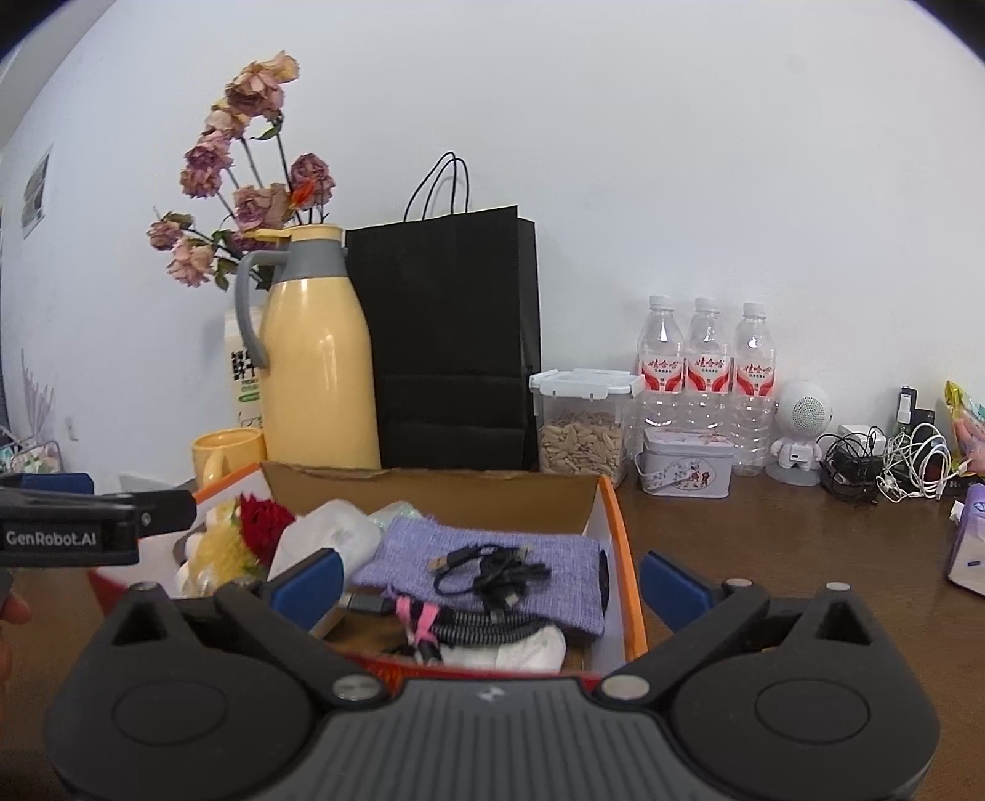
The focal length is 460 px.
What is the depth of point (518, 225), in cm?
47.4
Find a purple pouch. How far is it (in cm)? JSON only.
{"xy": [569, 596], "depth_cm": 23.5}
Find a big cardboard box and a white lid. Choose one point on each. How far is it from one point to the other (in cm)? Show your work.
Big cardboard box: at (500, 501), depth: about 37.8 cm
White lid: at (593, 385), depth: about 47.0 cm
Gap in the image plane: about 14.7 cm
Depth gap = 47.0 - 37.8 = 9.2 cm
Distance = sqrt(gap in the image plane^2 + depth gap^2) = sqrt(14.7^2 + 9.2^2) = 17.3 cm
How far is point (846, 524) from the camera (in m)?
0.38
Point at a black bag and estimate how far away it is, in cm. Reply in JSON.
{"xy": [446, 290], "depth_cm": 52.7}
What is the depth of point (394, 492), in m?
0.39
